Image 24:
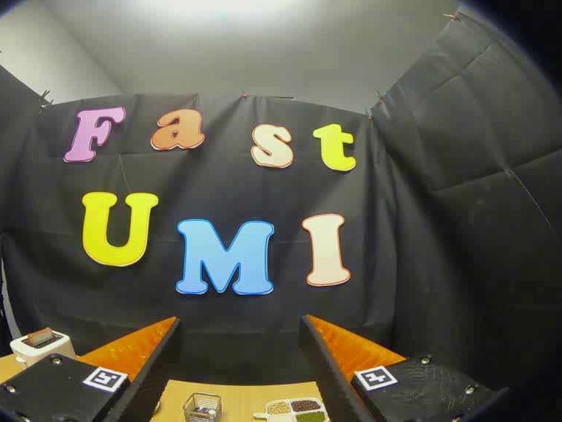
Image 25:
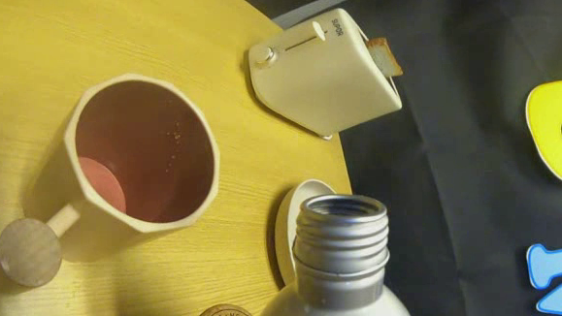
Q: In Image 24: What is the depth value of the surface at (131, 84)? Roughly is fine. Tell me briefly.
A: About 1968 millimetres.
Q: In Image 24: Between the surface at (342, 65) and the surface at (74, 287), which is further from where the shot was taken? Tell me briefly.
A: It's the surface at (342, 65).
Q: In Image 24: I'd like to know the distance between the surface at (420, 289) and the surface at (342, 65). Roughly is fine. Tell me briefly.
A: Close to 2281 millimetres.
